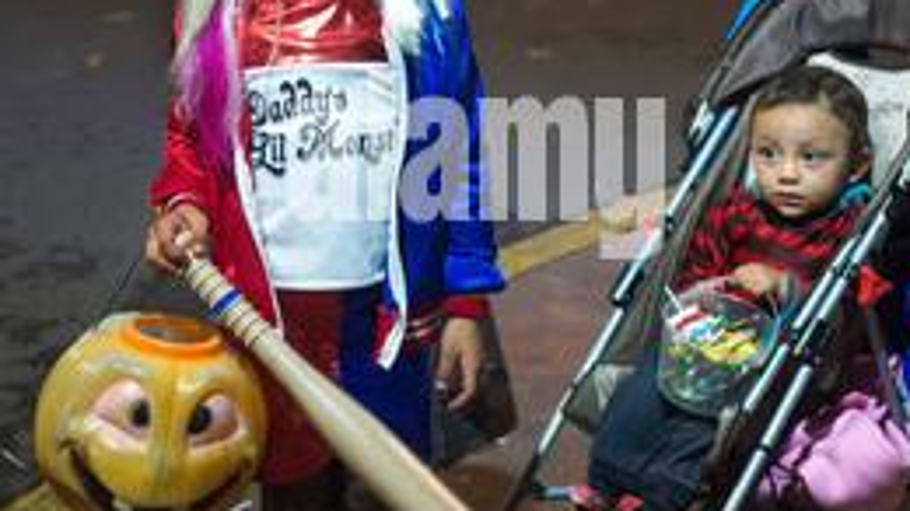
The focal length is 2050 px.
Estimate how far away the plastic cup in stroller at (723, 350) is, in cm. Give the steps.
Edges: (715, 282), (715, 417)
Actual size: about 24.8 cm
Apparent size = 417 - 282 = 135 px
Depth = focal length * actual size / apparent size = 2050 * 24.8 / 135 = 376.6 cm
